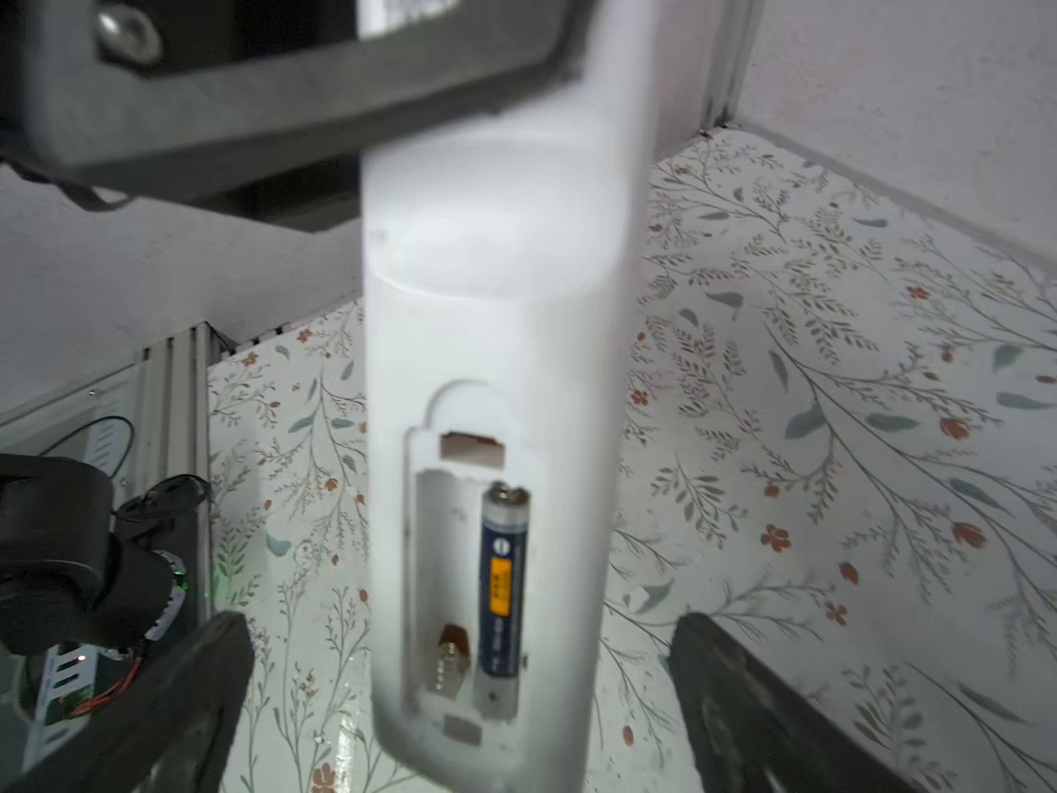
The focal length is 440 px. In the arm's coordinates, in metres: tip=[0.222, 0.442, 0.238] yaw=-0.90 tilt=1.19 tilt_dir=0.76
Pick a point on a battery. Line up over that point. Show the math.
Battery: pixel (504, 510)
Spot straight below the gripper: (458, 639)
Error right in the picture ≈ 0.015 m
Error up in the picture ≈ 0.011 m
Picture right, in the arm's axes = (cos(yaw), sin(yaw)) = (cos(-0.90), sin(-0.90)) = (0.622, -0.783)
Picture up, in the arm's axes = (-sin(yaw), cos(yaw)) = (0.783, 0.622)
Move = error right × picture right + error up × picture up = 0.015 × (0.622, -0.783) + 0.011 × (0.783, 0.622) = (0.018, -0.005) m
Target = tip + move = (0.222, 0.442) + (0.018, -0.005) = (0.240, 0.437) m
Length of the move = √(0.018² + (-0.005)²) = 0.019 m
Lined up before the move (within 0.02 m)? 0.019 < 0.02, so yes
